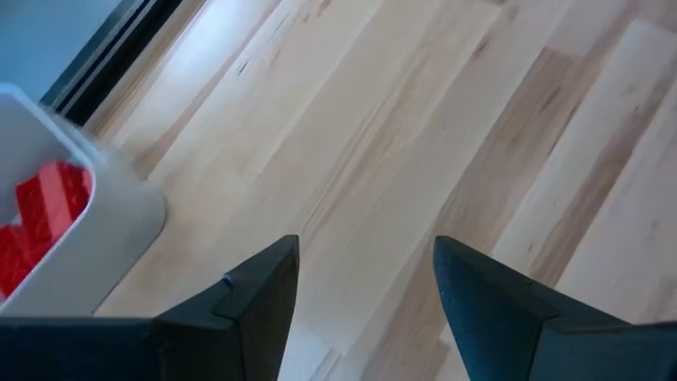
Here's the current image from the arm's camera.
20cm forward along the gripper axis — would that still leave it short of the red block at <17, 269>? No
left or right of the gripper, the red block at <17, 269>? Left
is the gripper right of the white bin at <65, 289> Yes
In the image, to point at the red block at <17, 269>, up or down for the end effector? Down
How far past the fingertips, in the pointing direction, is the white bin at <65, 289>? Use centimeters. 10cm
